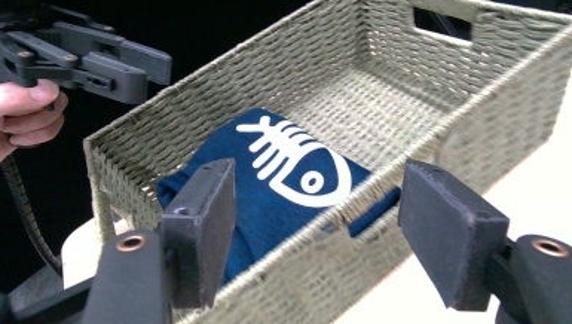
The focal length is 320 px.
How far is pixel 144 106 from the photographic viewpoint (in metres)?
0.35

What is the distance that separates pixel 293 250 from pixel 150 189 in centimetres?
27.9

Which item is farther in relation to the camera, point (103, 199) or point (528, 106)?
point (103, 199)

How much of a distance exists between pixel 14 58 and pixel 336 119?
1.049 ft

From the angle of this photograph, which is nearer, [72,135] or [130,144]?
[130,144]

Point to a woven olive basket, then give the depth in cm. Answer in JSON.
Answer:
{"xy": [431, 75], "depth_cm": 39.5}

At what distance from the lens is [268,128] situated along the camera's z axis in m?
0.36

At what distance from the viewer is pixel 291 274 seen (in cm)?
19.7

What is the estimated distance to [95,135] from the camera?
340 millimetres

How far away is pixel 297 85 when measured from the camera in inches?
17.50

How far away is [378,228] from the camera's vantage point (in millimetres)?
225

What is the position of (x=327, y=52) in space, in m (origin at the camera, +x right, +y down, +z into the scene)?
(0.057, -0.150, 0.441)

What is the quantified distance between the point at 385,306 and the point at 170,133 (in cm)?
29.2

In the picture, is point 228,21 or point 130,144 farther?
point 228,21

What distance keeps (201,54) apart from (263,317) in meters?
0.82

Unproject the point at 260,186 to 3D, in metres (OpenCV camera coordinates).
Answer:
(-0.025, 0.024, 0.315)

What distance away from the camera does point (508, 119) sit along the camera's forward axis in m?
0.24

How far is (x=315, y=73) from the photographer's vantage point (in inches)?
17.69
